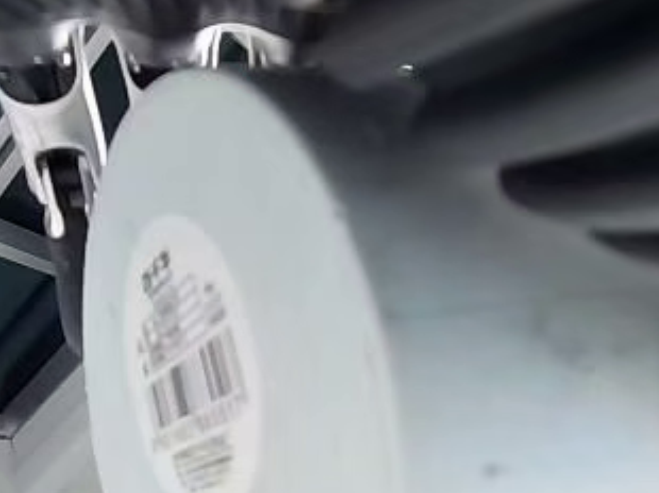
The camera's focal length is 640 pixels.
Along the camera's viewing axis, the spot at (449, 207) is 0.065 meters out.
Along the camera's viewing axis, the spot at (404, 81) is 0.063 meters out.
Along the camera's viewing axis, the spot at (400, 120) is 0.067 meters out.
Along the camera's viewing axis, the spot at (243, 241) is 0.073 meters out.
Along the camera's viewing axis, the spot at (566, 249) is 0.067 meters out.
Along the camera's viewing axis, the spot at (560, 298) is 0.066 meters out.
